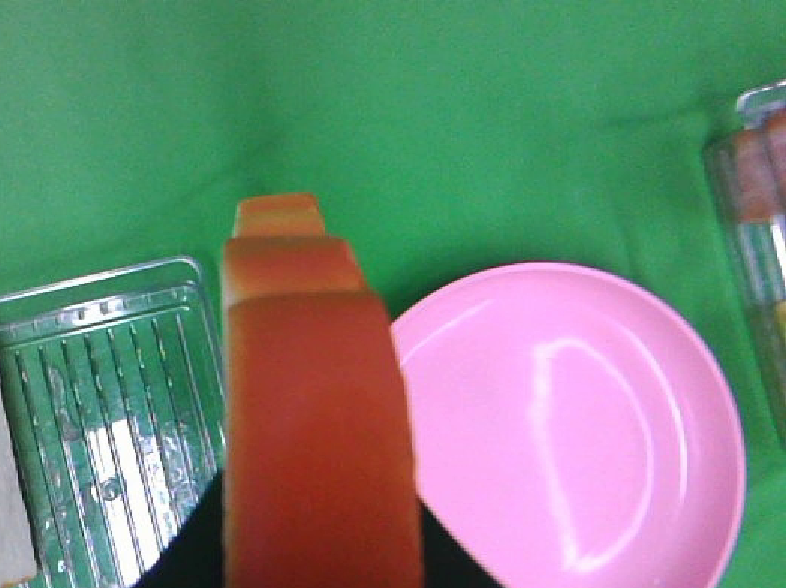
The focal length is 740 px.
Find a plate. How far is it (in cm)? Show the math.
Pixel: (578, 434)
Endpoints: (434, 294), (717, 576)
Apparent size = √((717 - 434)² + (576 - 294)²) = 400 px
Actual size ≈ 19.9 cm
Distance = focal length · actual size / apparent size = 740 · 19.9 / 400 = 36.8 cm
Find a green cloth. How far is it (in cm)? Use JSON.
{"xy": [18, 145], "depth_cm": 36.6}
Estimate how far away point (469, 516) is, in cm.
38.3
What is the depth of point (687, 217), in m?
0.403
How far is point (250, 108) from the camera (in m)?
0.378
